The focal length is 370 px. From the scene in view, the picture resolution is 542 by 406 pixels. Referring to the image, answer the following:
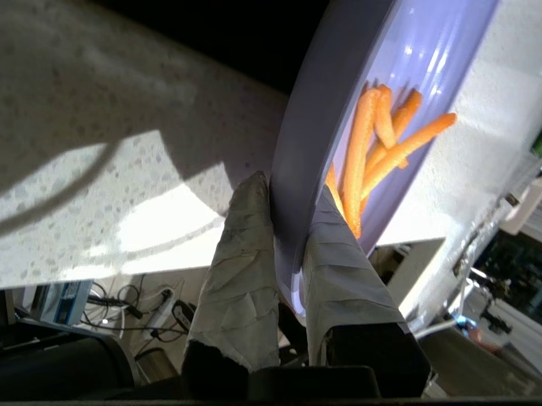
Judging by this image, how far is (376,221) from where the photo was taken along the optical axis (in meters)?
0.242

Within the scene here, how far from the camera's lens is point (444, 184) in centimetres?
44.0

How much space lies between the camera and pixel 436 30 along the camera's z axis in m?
0.190

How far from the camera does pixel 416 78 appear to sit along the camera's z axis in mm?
202

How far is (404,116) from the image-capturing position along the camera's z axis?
0.673ft

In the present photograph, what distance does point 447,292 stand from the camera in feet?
2.833

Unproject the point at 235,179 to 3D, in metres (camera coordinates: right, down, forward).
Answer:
(-0.017, -0.011, 0.179)

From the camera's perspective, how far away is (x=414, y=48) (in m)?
0.188

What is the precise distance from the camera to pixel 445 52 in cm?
20.2

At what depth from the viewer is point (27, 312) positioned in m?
0.784
